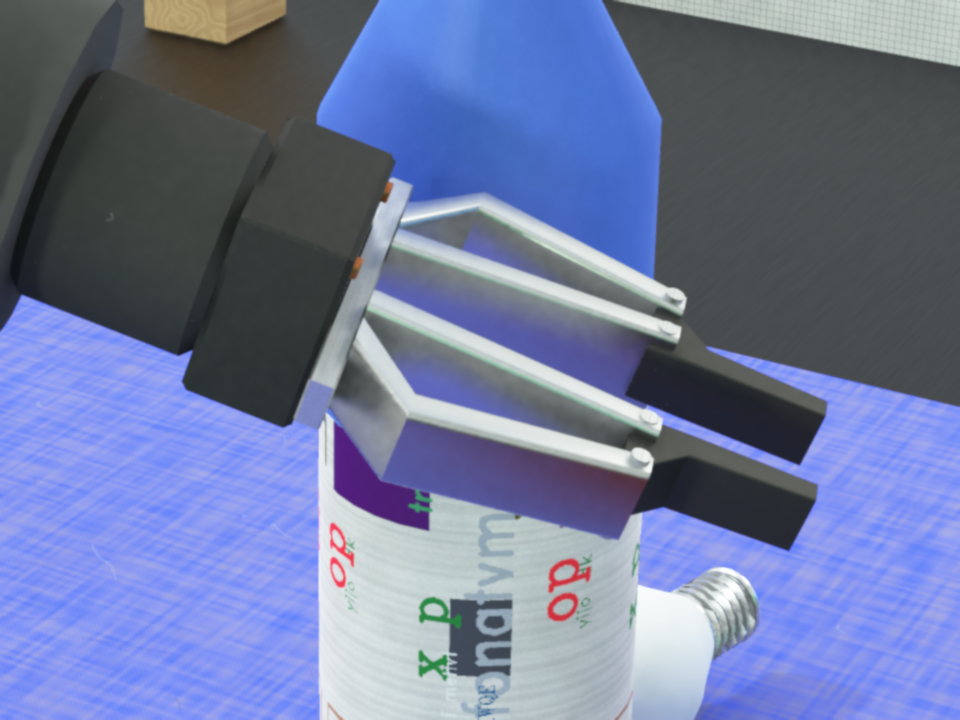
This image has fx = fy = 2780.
Looking at this photo, what's the depth of point (x=898, y=576)?
(1) 97.1 cm (2) 67.7 cm
(1)

What's the z-distance of point (x=339, y=519) from the camera?
(1) 73.5 cm (2) 40.8 cm (3) 22.7 cm (4) 132.2 cm
(1)

closest to cam between point (x=833, y=529) and point (x=881, y=296)?
(1) point (x=881, y=296) (2) point (x=833, y=529)
(2)

